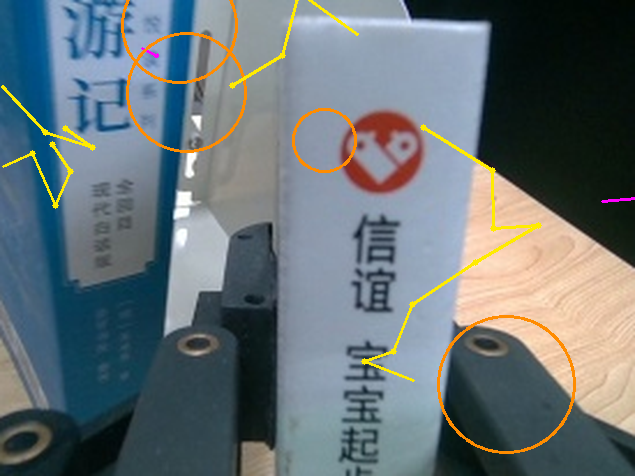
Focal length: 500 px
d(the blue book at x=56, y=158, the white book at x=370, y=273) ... 60mm
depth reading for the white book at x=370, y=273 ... 56mm
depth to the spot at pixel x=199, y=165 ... 310mm
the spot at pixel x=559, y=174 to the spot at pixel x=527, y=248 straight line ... 647mm
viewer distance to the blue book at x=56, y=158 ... 82mm
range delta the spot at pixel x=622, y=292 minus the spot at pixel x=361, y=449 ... 317mm
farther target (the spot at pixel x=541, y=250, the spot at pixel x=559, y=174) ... the spot at pixel x=559, y=174
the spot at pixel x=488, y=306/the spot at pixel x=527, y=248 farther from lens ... the spot at pixel x=527, y=248
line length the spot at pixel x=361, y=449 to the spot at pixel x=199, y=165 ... 270mm
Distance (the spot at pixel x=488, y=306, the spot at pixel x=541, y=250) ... 96mm
